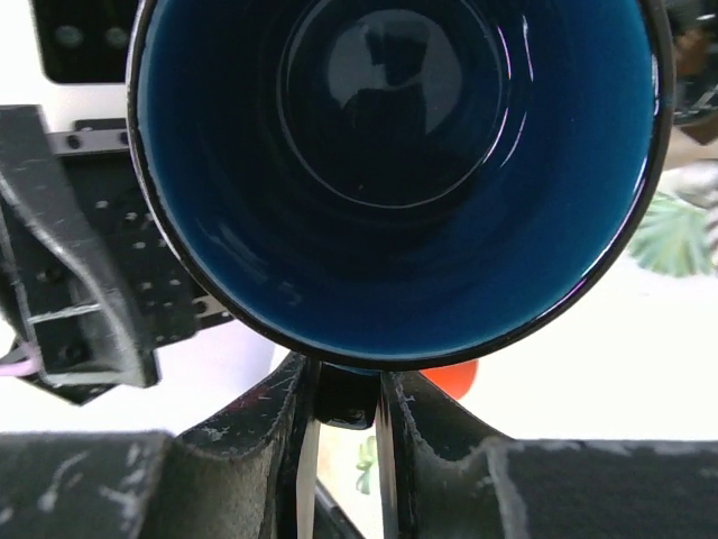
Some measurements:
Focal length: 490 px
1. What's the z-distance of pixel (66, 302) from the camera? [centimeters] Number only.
17.7
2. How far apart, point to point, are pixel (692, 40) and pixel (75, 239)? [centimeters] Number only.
34.5
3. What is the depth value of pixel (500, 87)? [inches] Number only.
5.0
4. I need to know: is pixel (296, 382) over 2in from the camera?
Yep.
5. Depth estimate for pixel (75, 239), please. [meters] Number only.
0.155
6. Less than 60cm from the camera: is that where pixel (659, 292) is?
Yep.
